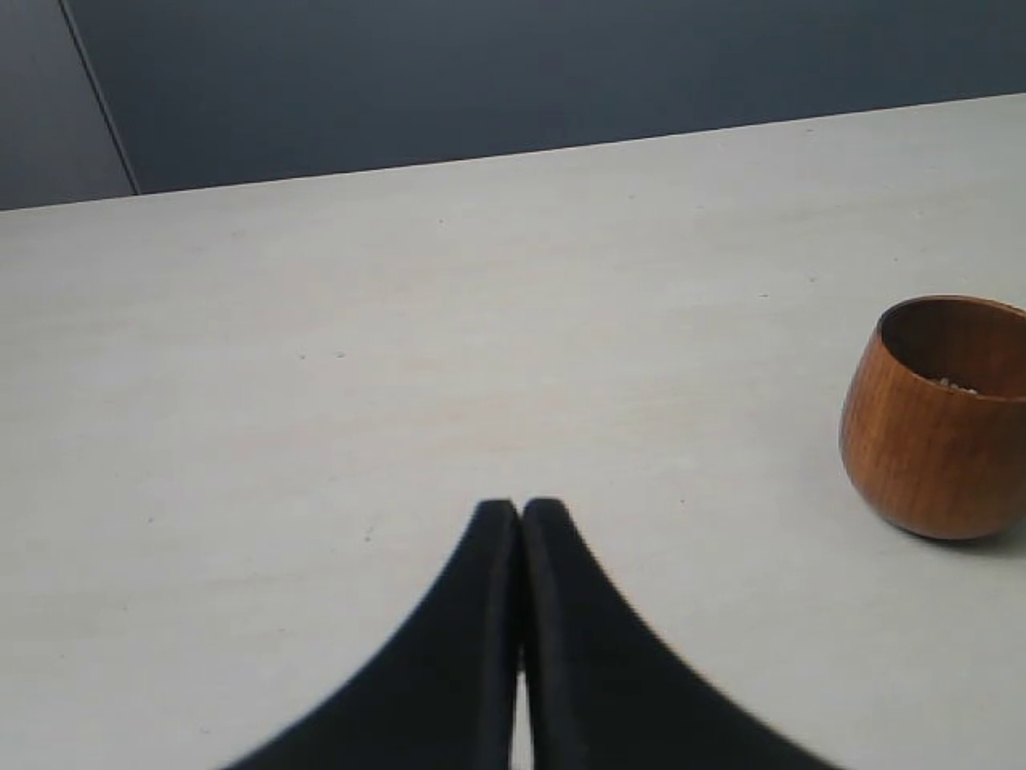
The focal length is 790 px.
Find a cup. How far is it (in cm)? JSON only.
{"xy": [941, 417], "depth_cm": 27.2}
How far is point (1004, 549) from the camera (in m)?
0.309
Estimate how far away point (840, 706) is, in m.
0.263
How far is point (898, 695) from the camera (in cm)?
26.4
